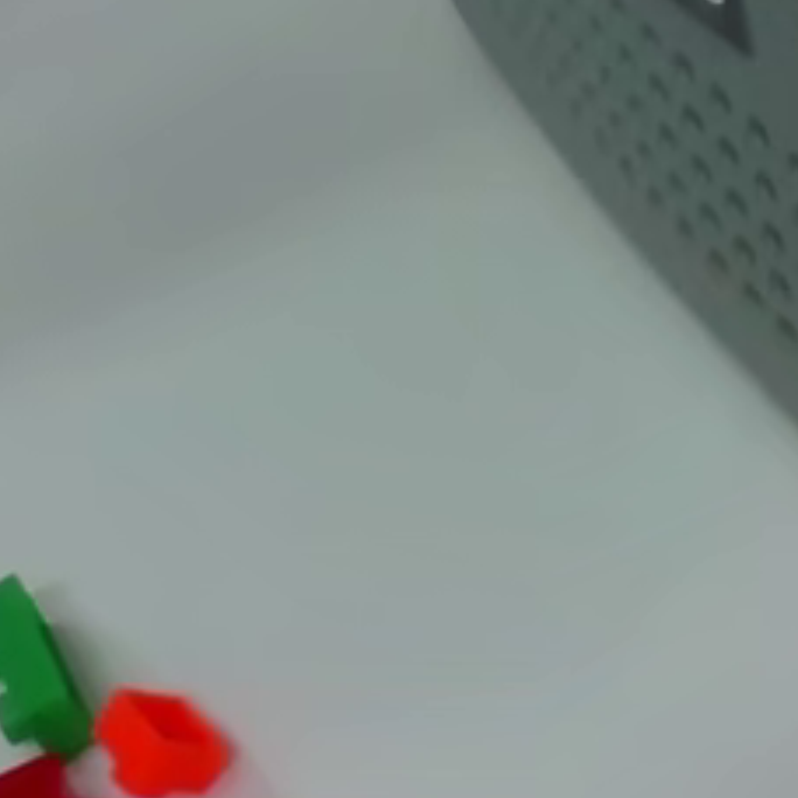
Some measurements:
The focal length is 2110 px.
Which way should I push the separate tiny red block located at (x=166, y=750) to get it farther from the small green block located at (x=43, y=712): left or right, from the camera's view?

right

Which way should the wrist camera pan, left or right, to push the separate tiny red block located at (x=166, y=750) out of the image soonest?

right

